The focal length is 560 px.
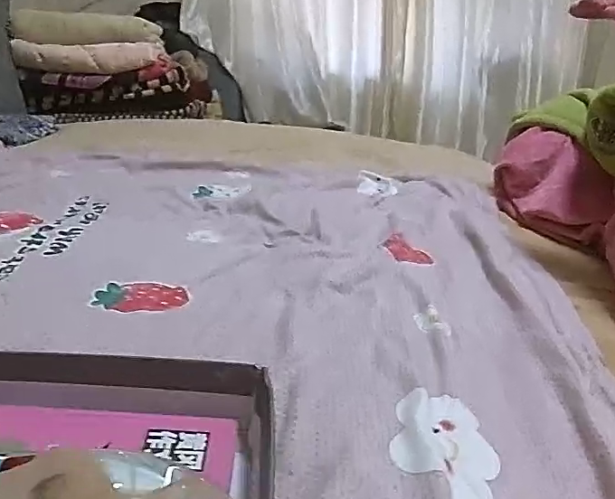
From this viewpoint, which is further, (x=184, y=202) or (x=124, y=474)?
(x=184, y=202)

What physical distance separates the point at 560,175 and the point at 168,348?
0.707 metres

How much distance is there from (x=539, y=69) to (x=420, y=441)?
9.378ft

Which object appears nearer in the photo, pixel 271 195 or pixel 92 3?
pixel 271 195

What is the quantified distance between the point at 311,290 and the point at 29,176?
1.815ft

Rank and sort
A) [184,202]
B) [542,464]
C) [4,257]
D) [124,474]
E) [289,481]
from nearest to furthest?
[124,474] → [289,481] → [542,464] → [4,257] → [184,202]

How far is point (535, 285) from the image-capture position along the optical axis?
1.778ft

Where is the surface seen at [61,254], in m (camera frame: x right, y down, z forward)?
(-0.230, -0.003, 0.494)

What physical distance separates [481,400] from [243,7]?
2.549 m

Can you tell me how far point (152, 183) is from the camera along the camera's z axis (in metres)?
0.750

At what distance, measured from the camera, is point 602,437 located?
292 millimetres

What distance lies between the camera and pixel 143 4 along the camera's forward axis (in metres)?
2.511

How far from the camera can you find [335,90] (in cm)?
267.7

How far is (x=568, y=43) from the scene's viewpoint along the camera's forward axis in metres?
2.584

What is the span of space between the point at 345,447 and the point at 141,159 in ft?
2.459

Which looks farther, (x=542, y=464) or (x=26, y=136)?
(x=26, y=136)

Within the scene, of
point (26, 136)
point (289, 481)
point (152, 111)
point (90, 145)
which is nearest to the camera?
point (289, 481)

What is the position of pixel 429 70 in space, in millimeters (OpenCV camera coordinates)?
(626, -907, 2620)

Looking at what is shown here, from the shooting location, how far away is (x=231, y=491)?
224 mm

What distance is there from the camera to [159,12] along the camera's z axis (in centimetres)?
250.6

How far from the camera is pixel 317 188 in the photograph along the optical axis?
787 mm

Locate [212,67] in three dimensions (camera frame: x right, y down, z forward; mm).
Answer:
(-377, -845, 2426)

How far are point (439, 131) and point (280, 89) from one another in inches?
31.18
